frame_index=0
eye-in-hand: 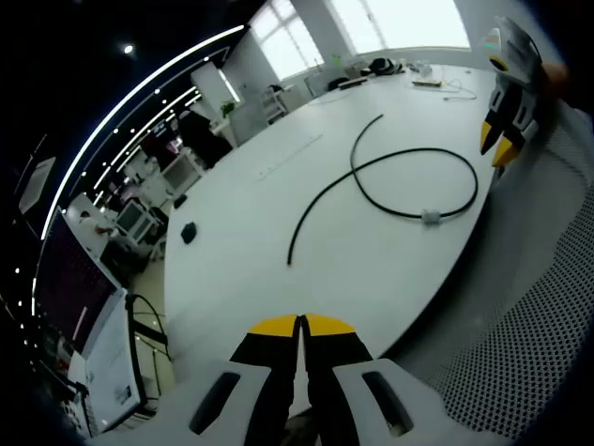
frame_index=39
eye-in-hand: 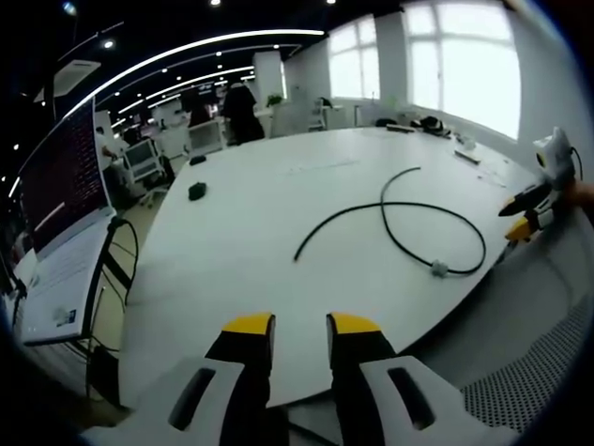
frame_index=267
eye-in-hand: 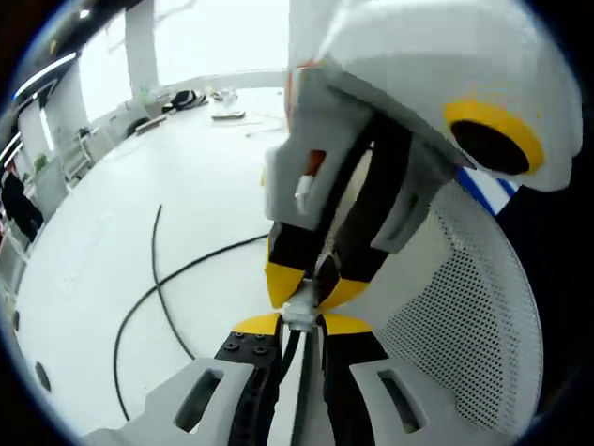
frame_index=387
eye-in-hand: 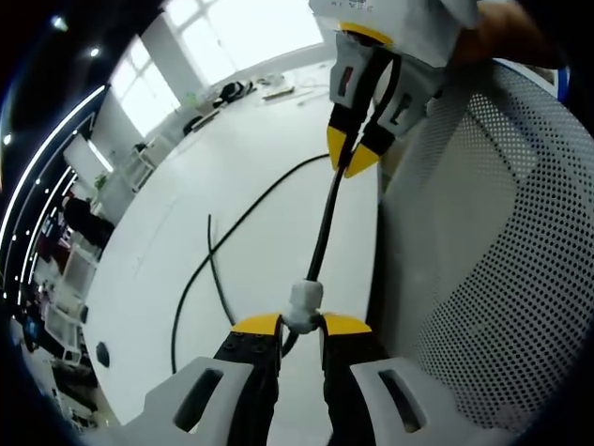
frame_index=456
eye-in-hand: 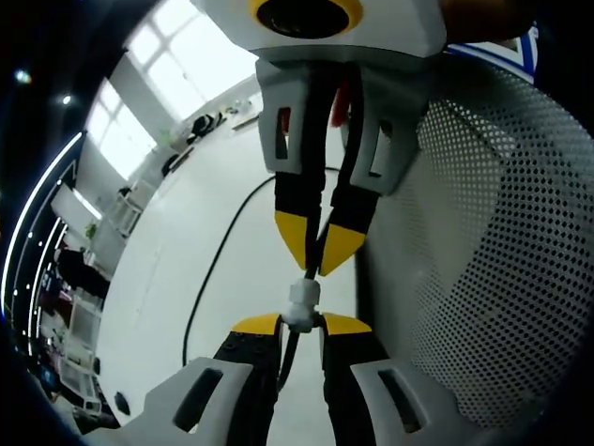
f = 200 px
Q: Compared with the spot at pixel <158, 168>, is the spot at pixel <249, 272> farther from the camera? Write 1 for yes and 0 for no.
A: 0
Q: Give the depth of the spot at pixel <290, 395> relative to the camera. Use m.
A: 0.174
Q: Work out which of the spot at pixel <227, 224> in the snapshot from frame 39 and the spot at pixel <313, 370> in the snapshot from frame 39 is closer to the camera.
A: spot at pixel <313, 370> in the snapshot from frame 39
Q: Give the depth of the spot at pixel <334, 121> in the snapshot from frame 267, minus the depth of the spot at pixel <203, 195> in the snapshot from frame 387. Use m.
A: -0.419
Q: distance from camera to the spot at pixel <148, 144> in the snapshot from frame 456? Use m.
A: 2.376
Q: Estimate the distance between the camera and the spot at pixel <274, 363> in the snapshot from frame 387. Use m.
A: 0.063
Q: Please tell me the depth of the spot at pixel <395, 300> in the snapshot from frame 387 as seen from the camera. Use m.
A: 0.198
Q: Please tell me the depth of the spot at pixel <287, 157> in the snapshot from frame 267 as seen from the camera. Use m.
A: 0.068
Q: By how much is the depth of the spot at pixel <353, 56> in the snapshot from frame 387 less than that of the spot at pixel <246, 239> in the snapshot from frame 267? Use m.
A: 0.252
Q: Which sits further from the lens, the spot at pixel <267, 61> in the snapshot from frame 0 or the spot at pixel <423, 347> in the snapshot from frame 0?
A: spot at pixel <267, 61> in the snapshot from frame 0
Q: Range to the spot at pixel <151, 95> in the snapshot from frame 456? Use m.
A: 1.755
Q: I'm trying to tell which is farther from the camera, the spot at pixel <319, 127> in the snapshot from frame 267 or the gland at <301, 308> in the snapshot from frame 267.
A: gland at <301, 308> in the snapshot from frame 267
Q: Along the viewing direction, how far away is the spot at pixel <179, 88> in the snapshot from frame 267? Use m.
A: 1.731
